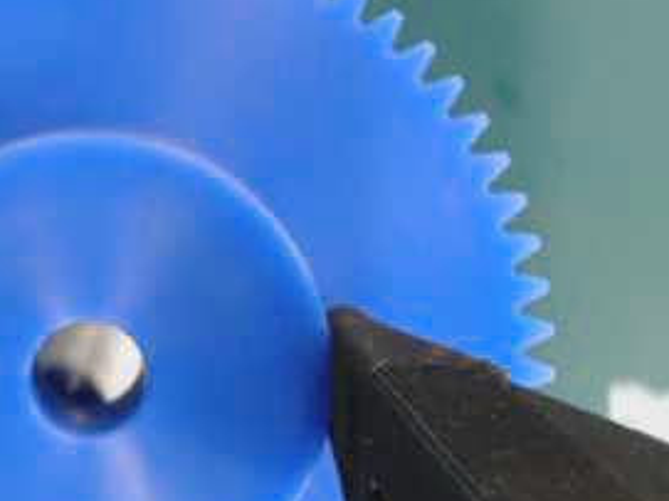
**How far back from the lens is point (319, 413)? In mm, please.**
153 mm

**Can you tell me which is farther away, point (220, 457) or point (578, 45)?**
Point (578, 45)

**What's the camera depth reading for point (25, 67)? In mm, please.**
153 mm

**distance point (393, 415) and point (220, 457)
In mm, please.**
26 mm

